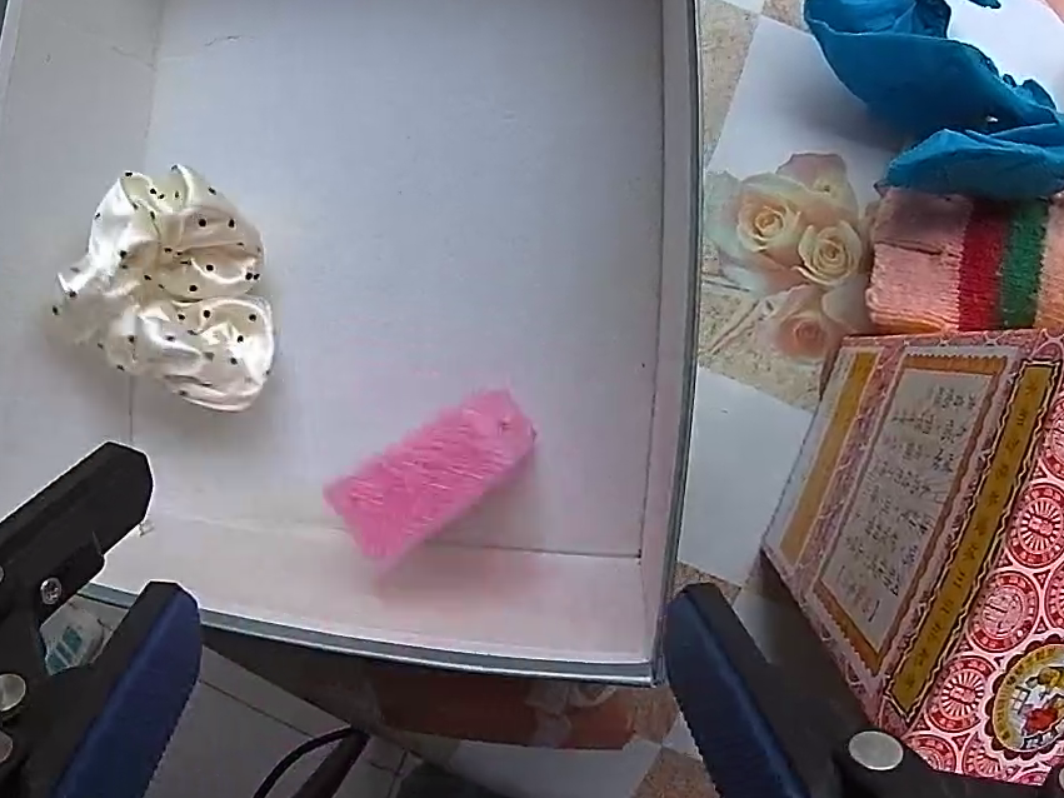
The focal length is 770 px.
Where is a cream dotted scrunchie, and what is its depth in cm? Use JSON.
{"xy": [166, 298], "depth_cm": 25.0}
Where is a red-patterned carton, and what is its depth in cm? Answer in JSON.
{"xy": [1035, 560], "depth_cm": 9.1}
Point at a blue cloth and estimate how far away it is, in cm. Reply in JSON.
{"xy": [923, 60], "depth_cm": 18.3}
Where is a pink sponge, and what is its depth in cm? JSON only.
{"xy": [429, 492], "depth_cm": 21.6}
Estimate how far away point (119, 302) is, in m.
0.239
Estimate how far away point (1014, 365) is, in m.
0.108
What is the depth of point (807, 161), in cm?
23.0
